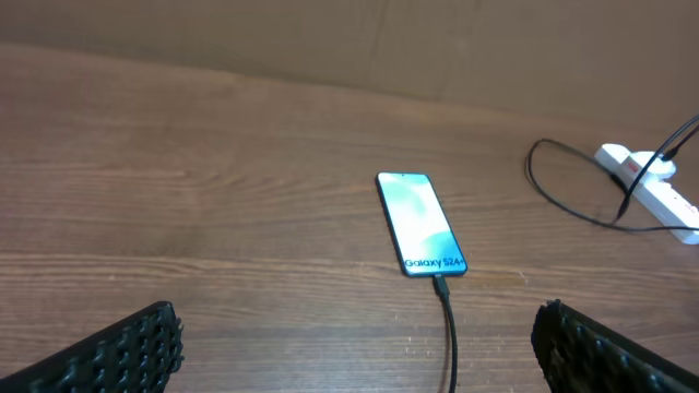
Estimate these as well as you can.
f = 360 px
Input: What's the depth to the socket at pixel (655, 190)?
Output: Approximately 55.3 cm
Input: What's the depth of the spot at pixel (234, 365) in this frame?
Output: Approximately 28.1 cm
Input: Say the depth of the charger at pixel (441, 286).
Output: Approximately 36.5 cm
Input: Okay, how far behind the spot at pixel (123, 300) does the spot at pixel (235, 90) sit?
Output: Approximately 25.6 cm
